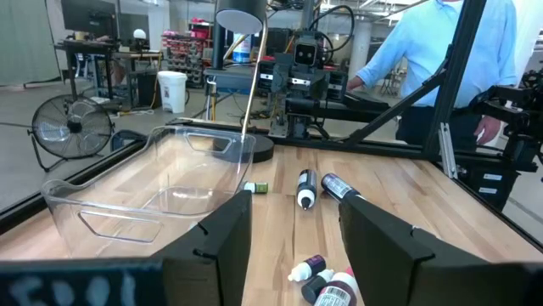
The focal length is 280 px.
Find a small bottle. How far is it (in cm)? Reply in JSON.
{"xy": [311, 266], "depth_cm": 31.1}
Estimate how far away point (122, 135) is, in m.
0.663
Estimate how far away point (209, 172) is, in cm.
50.1
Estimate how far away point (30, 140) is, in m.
2.325
